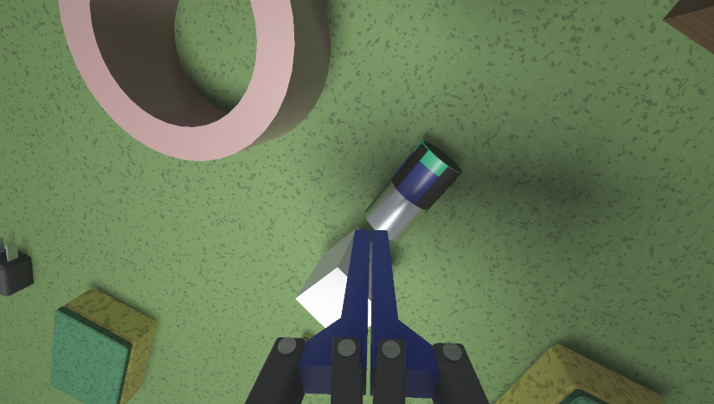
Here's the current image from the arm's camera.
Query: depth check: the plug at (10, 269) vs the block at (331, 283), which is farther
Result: plug
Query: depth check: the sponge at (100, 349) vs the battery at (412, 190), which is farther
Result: sponge
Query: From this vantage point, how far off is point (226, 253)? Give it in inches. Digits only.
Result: 8.9
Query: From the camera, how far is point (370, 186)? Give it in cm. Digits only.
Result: 18.7
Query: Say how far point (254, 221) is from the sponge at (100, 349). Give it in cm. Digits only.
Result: 16.6
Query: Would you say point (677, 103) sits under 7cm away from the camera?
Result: no
